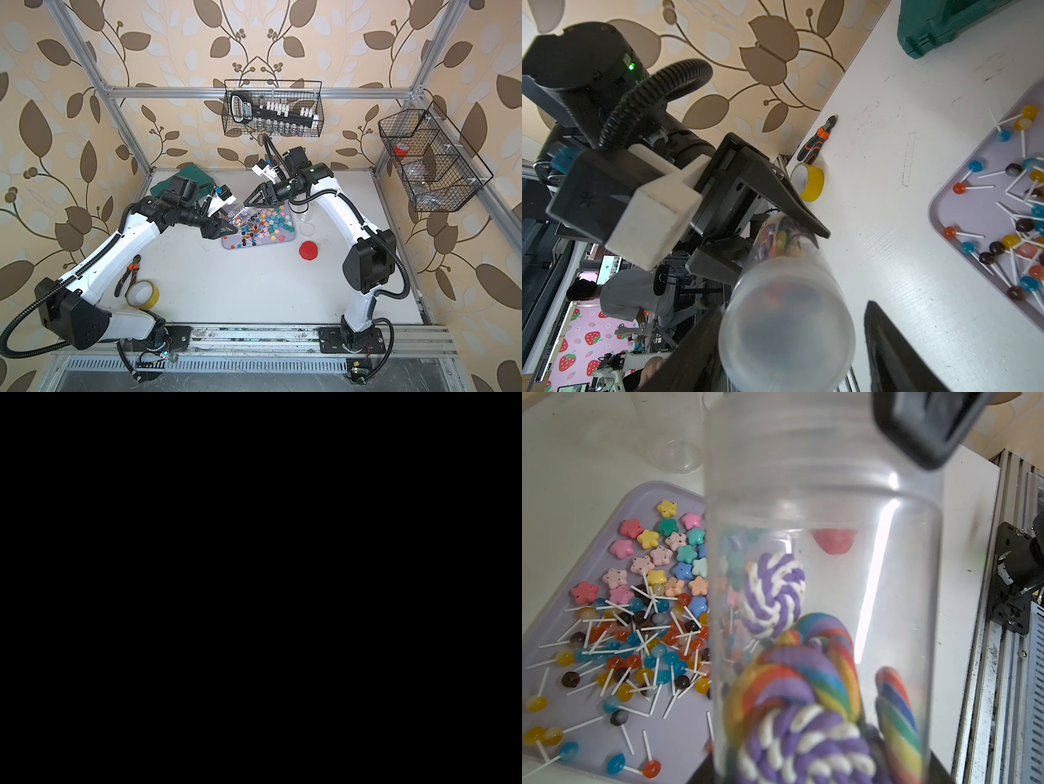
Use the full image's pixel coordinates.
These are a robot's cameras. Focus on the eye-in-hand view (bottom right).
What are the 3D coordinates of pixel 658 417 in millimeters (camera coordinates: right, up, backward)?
(-144, 189, -355)

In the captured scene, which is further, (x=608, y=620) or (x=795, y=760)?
(x=608, y=620)

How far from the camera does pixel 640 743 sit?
0.978 ft

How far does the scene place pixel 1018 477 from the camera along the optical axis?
0.53 m

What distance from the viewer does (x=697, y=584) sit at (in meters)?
0.35

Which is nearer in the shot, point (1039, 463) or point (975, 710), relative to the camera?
point (975, 710)

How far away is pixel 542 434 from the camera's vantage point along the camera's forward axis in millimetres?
423

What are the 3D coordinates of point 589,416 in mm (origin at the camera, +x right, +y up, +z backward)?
(-272, 231, -444)

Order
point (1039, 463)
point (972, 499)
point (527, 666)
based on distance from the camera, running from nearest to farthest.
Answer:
point (527, 666), point (972, 499), point (1039, 463)

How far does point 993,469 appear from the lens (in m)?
0.52

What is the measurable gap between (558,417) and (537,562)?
0.697 ft

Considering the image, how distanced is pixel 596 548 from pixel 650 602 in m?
0.10

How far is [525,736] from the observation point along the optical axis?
292 mm

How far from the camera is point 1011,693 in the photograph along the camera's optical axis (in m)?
0.35

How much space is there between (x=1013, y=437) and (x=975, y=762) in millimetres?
609

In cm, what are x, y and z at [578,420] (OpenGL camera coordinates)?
(-28.2, 22.1, -43.9)

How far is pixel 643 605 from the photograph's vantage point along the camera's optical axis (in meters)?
0.34

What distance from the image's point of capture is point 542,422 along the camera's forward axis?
0.43 m

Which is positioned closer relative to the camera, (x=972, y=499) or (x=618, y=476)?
(x=618, y=476)

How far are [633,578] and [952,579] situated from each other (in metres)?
0.45

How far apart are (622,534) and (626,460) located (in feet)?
0.39

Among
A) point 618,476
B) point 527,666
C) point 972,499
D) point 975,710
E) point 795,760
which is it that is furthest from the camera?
point 972,499

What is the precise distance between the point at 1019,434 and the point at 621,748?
82.8 centimetres
